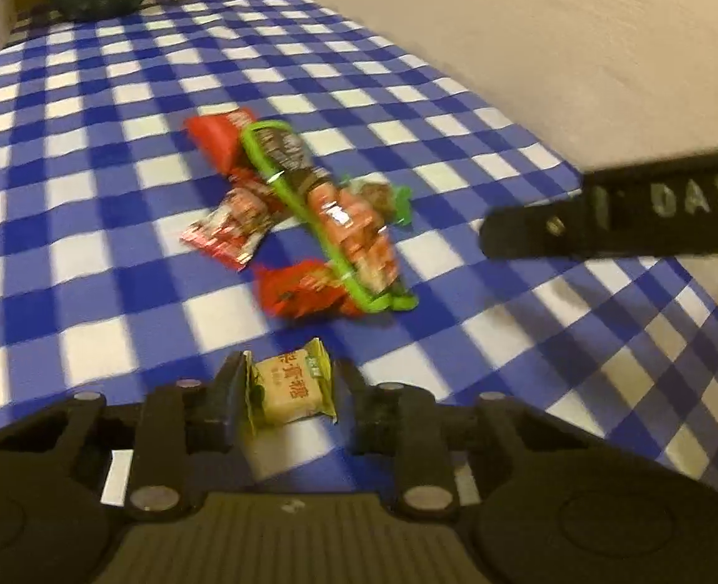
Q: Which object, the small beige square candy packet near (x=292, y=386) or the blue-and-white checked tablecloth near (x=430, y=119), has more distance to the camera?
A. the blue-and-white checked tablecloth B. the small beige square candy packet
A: A
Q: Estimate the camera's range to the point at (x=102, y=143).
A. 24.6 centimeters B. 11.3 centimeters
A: A
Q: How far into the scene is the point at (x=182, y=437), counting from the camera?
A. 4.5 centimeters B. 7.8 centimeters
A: B
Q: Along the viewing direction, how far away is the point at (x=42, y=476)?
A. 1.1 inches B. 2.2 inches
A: B
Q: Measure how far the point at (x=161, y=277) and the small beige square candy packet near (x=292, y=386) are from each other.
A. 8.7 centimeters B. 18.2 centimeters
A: A
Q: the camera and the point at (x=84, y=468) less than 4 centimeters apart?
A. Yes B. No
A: B
